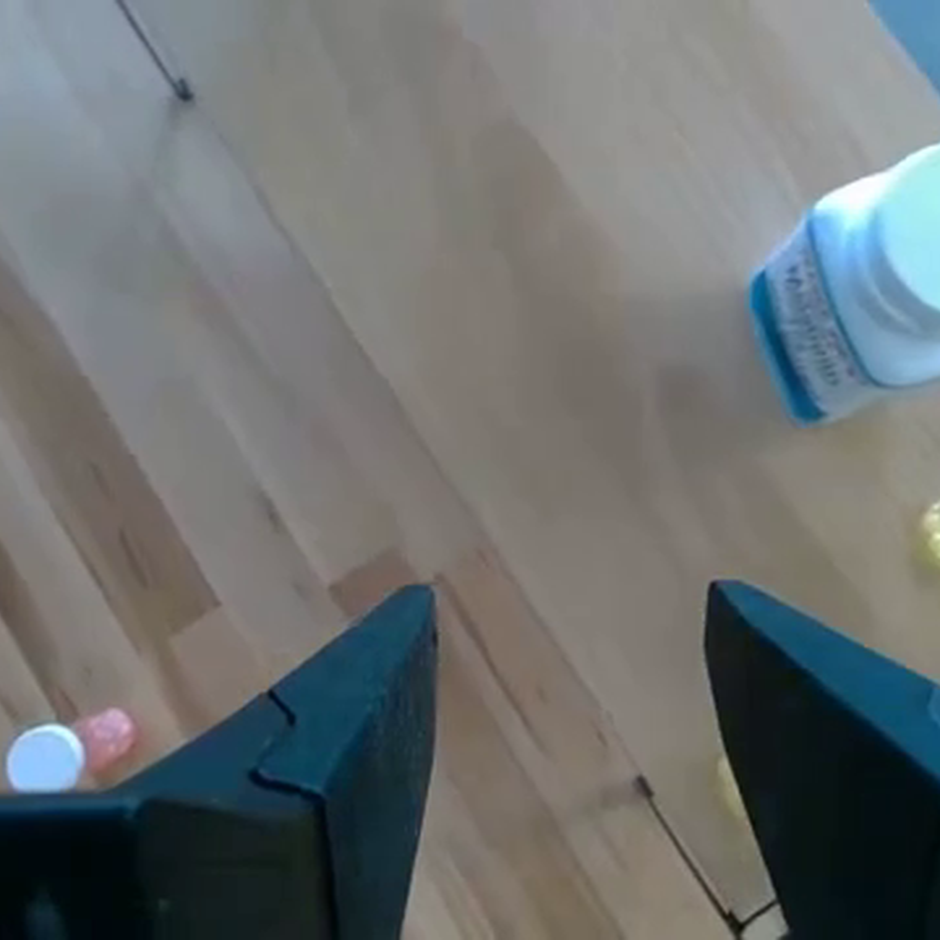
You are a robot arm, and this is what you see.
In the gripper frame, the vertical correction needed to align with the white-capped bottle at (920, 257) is 4 centimeters up.
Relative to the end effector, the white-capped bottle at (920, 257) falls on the right.
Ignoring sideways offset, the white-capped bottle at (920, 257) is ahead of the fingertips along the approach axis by 8 centimeters.
